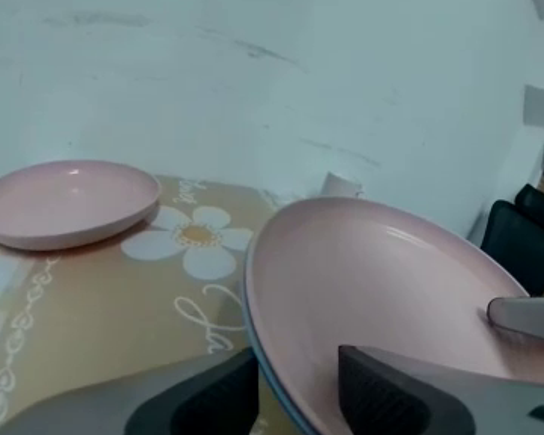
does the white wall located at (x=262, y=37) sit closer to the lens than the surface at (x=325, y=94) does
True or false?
True.
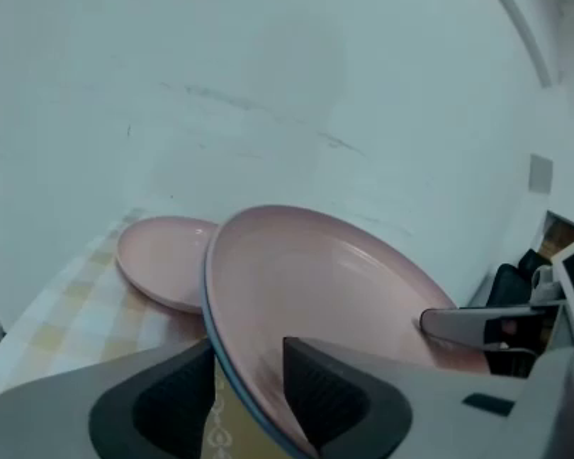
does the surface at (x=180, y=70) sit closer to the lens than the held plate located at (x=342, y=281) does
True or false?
False.
